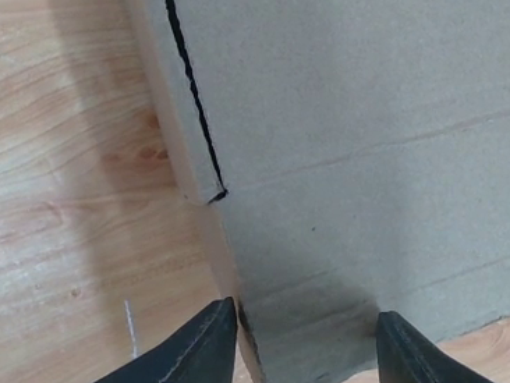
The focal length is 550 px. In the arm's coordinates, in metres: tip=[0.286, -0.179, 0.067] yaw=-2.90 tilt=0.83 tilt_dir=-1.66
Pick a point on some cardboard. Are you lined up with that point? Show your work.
Cardboard: pixel (473, 113)
Where the gripper would land, going straight down: (303, 315)
Gap right in the image ≈ 0.047 m
Gap up in the image ≈ 0.057 m
Image right, in the arm's axes = (cos(yaw), sin(yaw)) = (cos(-2.90), sin(-2.90)) = (-0.971, -0.239)
Image up, in the arm's axes = (-sin(yaw), cos(yaw)) = (0.239, -0.971)
Move = gap right * image right + gap up * image up = 0.047 * (-0.971, -0.239) + 0.057 * (0.239, -0.971) = (-0.032, -0.067) m
New position = tip + move = (0.286, -0.179) + (-0.032, -0.067) = (0.254, -0.246) m
Distance to move = sqrt((-0.032)^2 + (-0.067)^2) = 0.074 m
Lined up (within 0.02 m)? 0.074 >= 0.02, so no
